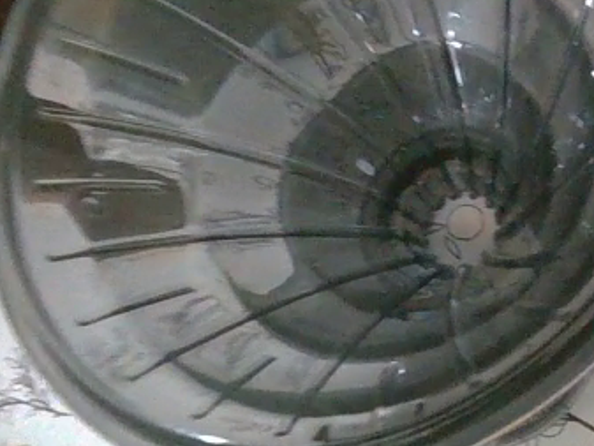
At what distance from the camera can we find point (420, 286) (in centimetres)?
14.6

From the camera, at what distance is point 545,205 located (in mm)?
140

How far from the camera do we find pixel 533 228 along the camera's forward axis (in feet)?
0.464

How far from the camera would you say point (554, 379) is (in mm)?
71

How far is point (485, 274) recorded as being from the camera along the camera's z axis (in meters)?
0.145

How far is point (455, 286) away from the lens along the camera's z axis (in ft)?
0.474

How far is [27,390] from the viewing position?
0.208 metres
